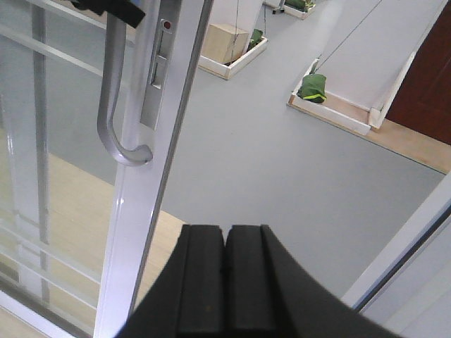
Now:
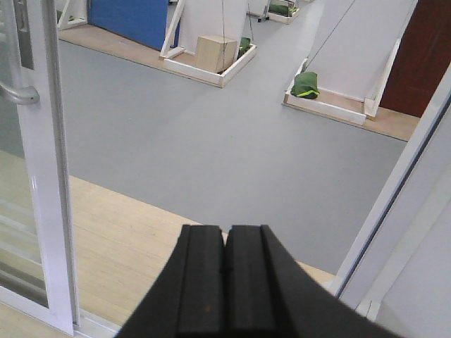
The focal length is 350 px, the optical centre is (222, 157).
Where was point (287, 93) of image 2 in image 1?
[294, 94]
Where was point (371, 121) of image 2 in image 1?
[375, 133]
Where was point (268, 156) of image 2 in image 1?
[267, 159]
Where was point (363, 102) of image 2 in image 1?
[369, 112]
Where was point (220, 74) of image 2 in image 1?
[228, 65]
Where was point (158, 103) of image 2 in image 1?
hidden
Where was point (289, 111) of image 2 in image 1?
[293, 113]
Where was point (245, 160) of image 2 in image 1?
[242, 160]
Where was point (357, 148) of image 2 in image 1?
[357, 160]
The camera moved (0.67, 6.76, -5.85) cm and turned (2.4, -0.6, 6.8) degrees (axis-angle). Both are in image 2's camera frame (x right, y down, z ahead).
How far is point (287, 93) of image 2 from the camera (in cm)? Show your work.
Same point in image 1: (294, 94)
Lens distortion: small
With the camera's turn undone = (294, 94) rotated by (-2.4, 0.6, -6.8) degrees = (290, 101)
Parallax in y = 101 - 93 = 8 px, too small to triangulate
Estimated depth ~ 270.4 cm
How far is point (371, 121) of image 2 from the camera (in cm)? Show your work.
Same point in image 1: (375, 133)
Lens distortion: small
With the camera's turn undone = (375, 133) rotated by (-2.4, 0.6, -6.8) degrees = (376, 129)
Parallax in y = 129 - 121 = 8 px, too small to triangulate
Estimated depth ~ 271.8 cm
